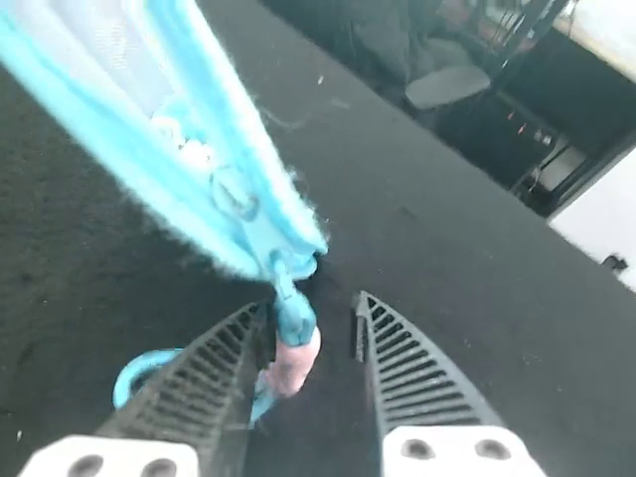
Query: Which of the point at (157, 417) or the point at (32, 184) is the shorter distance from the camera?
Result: the point at (157, 417)
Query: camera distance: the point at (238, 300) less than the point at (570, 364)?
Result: yes
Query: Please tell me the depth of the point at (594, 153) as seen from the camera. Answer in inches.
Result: about 61.8 inches
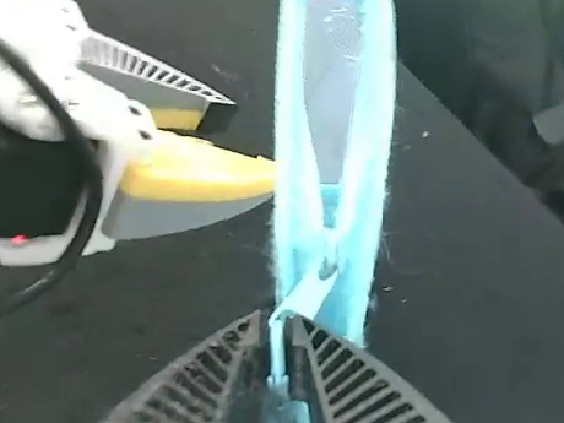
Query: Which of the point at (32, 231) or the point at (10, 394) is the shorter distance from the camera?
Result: the point at (32, 231)
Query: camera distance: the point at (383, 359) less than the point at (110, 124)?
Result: no
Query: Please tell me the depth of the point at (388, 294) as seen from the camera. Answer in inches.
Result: about 14.4 inches
